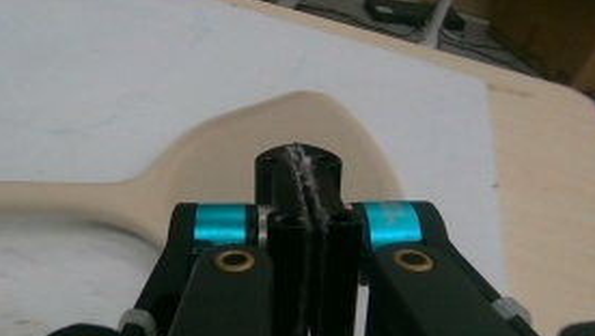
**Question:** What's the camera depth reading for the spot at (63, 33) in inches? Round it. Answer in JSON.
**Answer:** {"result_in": 11}

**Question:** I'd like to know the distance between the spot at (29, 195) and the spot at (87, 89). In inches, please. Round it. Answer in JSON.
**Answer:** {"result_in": 3}

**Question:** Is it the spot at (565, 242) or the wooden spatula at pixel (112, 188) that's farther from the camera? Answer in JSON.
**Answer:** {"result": "spot at (565, 242)"}

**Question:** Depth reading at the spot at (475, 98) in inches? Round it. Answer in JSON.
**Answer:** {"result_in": 13}

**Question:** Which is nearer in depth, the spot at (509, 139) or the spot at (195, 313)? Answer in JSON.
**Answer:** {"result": "spot at (195, 313)"}

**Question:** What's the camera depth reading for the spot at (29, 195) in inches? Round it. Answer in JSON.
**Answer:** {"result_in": 7}

